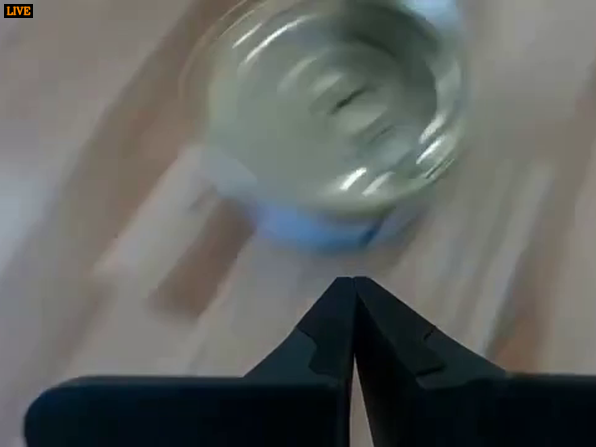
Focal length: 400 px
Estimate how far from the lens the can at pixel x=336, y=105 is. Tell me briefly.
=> Seen from the camera, the can at pixel x=336, y=105 lies at a depth of 15.4 cm.
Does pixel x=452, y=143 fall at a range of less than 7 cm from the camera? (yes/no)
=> no
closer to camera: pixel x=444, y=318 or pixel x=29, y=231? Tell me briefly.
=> Of pixel x=444, y=318 and pixel x=29, y=231, the shallower in depth is pixel x=444, y=318.
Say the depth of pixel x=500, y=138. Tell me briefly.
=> Pixel x=500, y=138 lies at roughly 15.3 cm from the camera.
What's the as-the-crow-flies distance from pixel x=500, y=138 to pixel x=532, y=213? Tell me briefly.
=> The distance separating pixel x=500, y=138 and pixel x=532, y=213 is roughly 3.3 cm.
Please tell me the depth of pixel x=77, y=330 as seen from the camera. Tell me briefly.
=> From the lens, pixel x=77, y=330 is about 14.4 cm away.
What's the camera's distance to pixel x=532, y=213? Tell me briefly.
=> The depth of pixel x=532, y=213 is 14.1 cm.
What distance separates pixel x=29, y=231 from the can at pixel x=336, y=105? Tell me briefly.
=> The 3D distance between pixel x=29, y=231 and the can at pixel x=336, y=105 comes to 12.8 cm.
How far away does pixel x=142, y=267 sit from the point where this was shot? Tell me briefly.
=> Relative to the camera, pixel x=142, y=267 sits at a depth of 15.0 cm.
